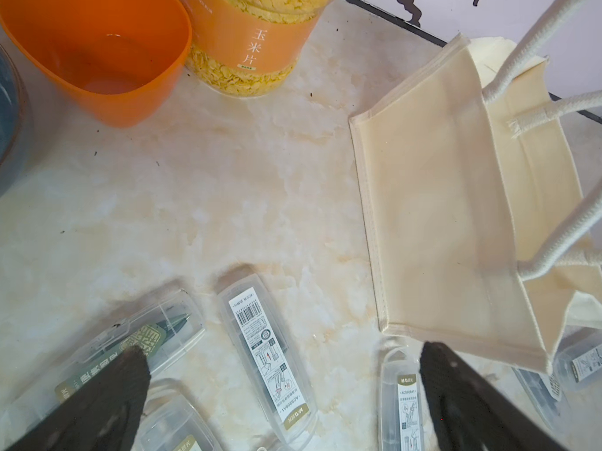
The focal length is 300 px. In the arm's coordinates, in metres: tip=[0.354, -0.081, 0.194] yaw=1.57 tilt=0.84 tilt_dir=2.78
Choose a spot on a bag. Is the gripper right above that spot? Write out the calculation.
Bag: at (442, 218)
Going straight down, the gripper lands at: (206, 323)
Gap right in the image ~ 0.188 m
Gap up in the image ~ 0.081 m
Image right, in the arm's axes = (cos(yaw), sin(yaw)) = (cos(1.57), sin(1.57)) = (0.001, 1.000)
Image up, in the arm's axes = (-sin(yaw), cos(yaw)) = (-1.000, 0.001)
Move = gap right * image right + gap up * image up = 0.188 * (0.001, 1.000) + 0.081 * (-1.000, 0.001) = (-0.081, 0.188) m
New position = tip + move = (0.354, -0.081) + (-0.081, 0.188) = (0.273, 0.107) m
Length of the move = sqrt((-0.081)**2 + 0.188**2) = 0.205 m
Lined up (within 0.02 m)? 0.205 >= 0.02, so no
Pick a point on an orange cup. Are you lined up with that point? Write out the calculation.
Orange cup: at (91, 36)
Going straight down, the gripper lands at: (206, 323)
Gap right in the image ~ -0.120 m
Gap up in the image ~ 0.234 m
Image right, in the arm's axes = (cos(yaw), sin(yaw)) = (cos(1.57), sin(1.57)) = (0.001, 1.000)
Image up, in the arm's axes = (-sin(yaw), cos(yaw)) = (-1.000, 0.001)
Move = gap right * image right + gap up * image up = -0.120 * (0.001, 1.000) + 0.234 * (-1.000, 0.001) = (-0.234, -0.120) m
New position = tip + move = (0.354, -0.081) + (-0.234, -0.120) = (0.120, -0.201) m
Length of the move = sqrt((-0.234)**2 + (-0.120)**2) = 0.263 m
Lined up (within 0.02 m)? 0.263 >= 0.02, so no
